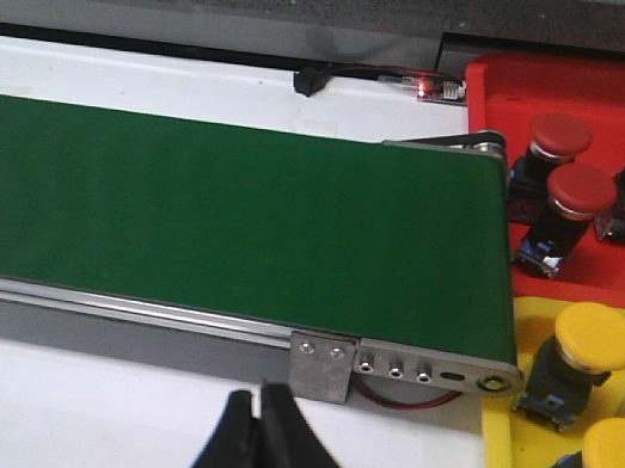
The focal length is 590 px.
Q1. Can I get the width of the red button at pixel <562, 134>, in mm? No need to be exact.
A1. 35 mm

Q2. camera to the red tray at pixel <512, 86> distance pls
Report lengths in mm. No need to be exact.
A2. 511 mm

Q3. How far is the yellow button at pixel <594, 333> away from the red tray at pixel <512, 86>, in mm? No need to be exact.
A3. 301 mm

